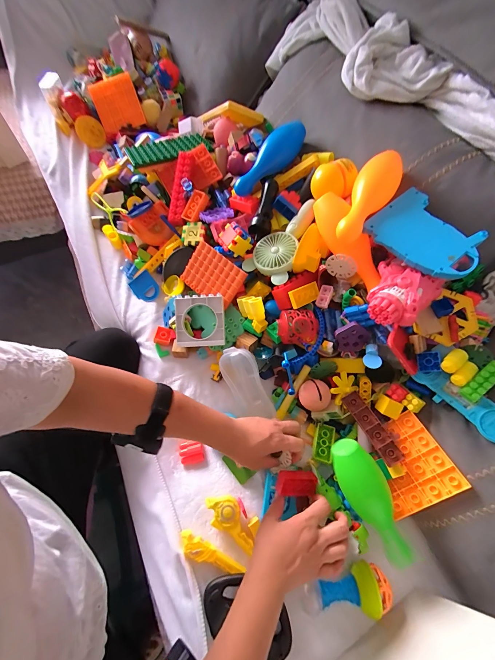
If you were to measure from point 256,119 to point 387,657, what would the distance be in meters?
1.02

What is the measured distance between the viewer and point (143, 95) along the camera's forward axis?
0.85m

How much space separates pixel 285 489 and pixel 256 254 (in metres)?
0.41

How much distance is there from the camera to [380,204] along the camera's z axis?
1.420 ft

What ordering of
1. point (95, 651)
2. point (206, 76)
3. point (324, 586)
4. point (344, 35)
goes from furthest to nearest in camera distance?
1. point (206, 76)
2. point (344, 35)
3. point (324, 586)
4. point (95, 651)

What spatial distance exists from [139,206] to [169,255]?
0.17 metres

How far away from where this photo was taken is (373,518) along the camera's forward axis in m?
0.41

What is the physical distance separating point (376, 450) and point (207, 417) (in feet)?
0.98

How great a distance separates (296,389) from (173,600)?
1.242ft

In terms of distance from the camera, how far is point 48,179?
77.1 centimetres

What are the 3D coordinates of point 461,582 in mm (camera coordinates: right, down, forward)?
(313, 369, 403)

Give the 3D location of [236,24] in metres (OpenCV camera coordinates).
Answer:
(-0.030, -0.857, 0.774)

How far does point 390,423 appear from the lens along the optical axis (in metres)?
0.48

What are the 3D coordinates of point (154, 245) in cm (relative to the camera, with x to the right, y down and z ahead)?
(-21.7, -19.6, 64.3)

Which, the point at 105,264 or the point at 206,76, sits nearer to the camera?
the point at 105,264

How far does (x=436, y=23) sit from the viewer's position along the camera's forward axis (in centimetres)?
46.3

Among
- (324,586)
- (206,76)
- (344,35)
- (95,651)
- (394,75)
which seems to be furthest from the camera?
(206,76)

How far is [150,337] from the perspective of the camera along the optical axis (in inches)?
22.89

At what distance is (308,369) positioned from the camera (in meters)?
0.52

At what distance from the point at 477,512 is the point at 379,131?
645 mm

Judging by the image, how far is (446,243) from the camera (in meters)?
0.39

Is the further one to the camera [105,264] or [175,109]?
[175,109]

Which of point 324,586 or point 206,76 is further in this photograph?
point 206,76
